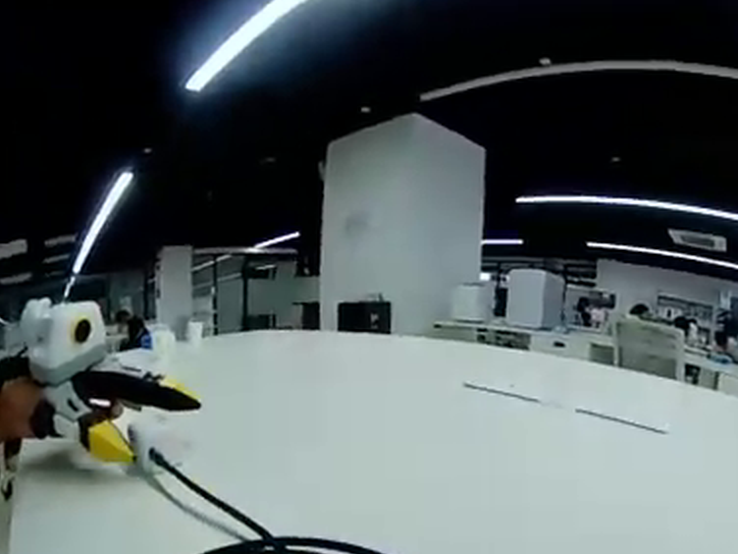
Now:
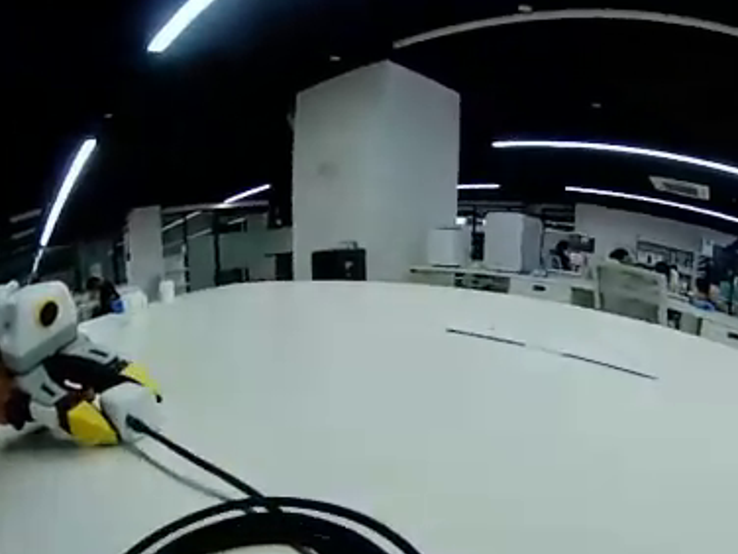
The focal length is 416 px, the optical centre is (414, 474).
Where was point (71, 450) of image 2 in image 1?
[91, 477]
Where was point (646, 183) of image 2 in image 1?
[665, 237]
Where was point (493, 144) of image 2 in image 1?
[517, 199]
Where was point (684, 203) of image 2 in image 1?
[702, 256]
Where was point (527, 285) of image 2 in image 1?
[547, 342]
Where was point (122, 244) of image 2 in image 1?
[153, 280]
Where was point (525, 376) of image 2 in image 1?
[542, 431]
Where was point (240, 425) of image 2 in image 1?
[260, 467]
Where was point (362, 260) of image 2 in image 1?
[387, 313]
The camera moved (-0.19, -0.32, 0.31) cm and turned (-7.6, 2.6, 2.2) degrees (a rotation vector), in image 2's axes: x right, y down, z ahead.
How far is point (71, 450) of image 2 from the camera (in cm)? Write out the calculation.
Match in image 1: (91, 477)
Lens distortion: too large to triangulate
Depth by eye ≈ 24.6 cm
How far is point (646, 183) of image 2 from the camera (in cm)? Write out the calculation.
Match in image 1: (665, 237)
Lens distortion: too large to triangulate
Depth by eye ≈ 421.7 cm
